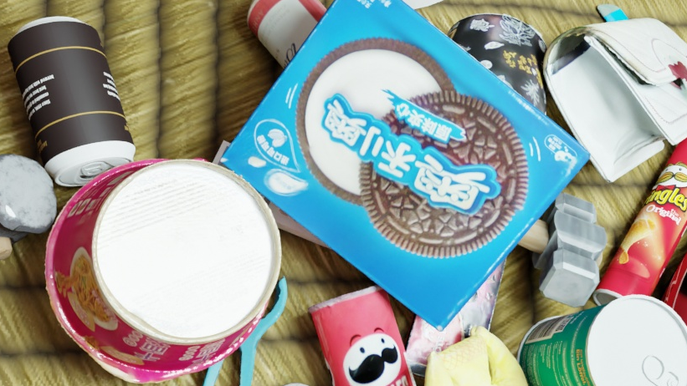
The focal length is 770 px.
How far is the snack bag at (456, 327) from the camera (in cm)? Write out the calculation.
Opposite edges: (504, 261), (414, 374)
Real span parallel to the image plane ~ 13.6 cm
Span in pixels = sqrt((504 - 414)**2 + (374 - 261)**2) = 144 px
Depth = focal length * real span / span in pixels = 770 * 13.6 / 144 = 72.7 cm
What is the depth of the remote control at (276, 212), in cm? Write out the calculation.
Opposite edges: (222, 141), (322, 246)
Real span parallel to the image plane ~ 13.2 cm
Span in pixels = sqrt((322 - 222)**2 + (246 - 141)**2) = 145 px
Depth = focal length * real span / span in pixels = 770 * 13.2 / 145 = 70.1 cm
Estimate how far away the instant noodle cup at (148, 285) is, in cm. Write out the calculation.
Opposite edges: (45, 267), (280, 267)
Real span parallel to the image plane ~ 18.0 cm
Span in pixels = 280 - 45 = 235 px
Depth = focal length * real span / span in pixels = 770 * 18.0 / 235 = 59.0 cm
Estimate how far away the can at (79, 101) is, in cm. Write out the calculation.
Opposite edges: (43, 17), (91, 179)
Real span parallel to the image plane ~ 14.1 cm
Span in pixels = sqrt((91 - 43)**2 + (179 - 17)**2) = 169 px
Depth = focal length * real span / span in pixels = 770 * 14.1 / 169 = 64.2 cm
